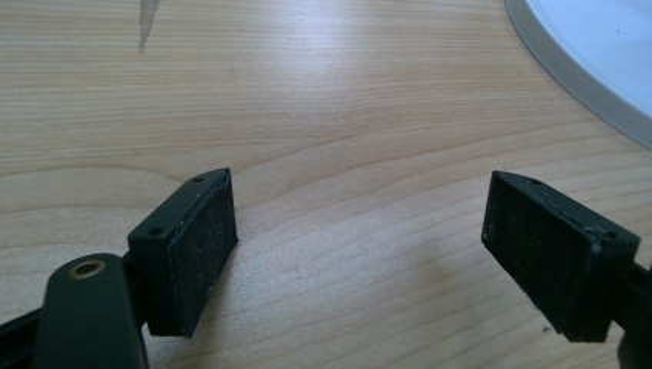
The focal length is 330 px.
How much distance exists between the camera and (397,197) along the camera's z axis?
4.70 inches

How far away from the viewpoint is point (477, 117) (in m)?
0.146

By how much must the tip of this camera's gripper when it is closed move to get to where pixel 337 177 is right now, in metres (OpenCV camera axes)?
(-0.006, -0.004, 0.009)

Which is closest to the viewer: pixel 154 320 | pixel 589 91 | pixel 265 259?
pixel 154 320

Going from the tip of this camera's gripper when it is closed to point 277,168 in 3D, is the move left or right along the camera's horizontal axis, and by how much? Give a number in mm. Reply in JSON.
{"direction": "left", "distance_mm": 27}

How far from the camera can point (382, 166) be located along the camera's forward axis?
125mm

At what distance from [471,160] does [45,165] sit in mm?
151

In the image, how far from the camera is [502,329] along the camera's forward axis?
10.1 cm

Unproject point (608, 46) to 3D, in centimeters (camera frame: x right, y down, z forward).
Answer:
(14.7, -7.2, 17.3)

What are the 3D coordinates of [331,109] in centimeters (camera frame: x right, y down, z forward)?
(0.2, -3.0, 13.5)

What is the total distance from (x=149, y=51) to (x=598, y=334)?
168 mm

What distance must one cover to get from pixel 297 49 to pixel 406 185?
0.079 meters

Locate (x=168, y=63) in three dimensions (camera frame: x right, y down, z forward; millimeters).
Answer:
(-64, -49, 135)

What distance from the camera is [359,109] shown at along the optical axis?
0.451 ft

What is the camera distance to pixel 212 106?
0.127 metres

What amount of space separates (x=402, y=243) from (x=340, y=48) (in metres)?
0.096

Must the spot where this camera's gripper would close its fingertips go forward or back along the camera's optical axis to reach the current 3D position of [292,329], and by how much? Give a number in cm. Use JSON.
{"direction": "back", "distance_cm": 1.9}

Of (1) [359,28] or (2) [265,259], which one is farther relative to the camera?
(1) [359,28]

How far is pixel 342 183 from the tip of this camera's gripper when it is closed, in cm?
0.9

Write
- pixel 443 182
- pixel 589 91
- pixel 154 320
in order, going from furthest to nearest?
pixel 589 91 → pixel 443 182 → pixel 154 320

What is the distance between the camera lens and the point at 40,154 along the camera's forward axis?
10.8 centimetres

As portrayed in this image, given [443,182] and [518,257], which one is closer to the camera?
[518,257]

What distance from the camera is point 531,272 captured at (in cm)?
7.6

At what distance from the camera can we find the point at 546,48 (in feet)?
0.549

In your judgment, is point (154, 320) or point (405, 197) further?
point (405, 197)

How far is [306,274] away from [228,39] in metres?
0.109

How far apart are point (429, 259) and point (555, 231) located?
0.046 meters
